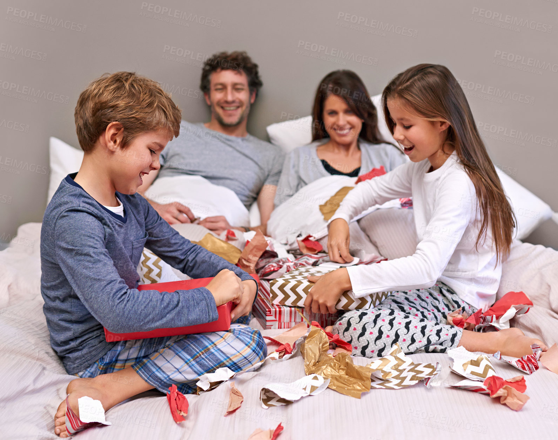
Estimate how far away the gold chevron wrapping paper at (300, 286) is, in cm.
102.2
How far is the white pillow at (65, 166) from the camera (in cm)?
181.1
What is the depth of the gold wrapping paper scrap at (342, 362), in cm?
80.1
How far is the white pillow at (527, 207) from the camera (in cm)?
150.4
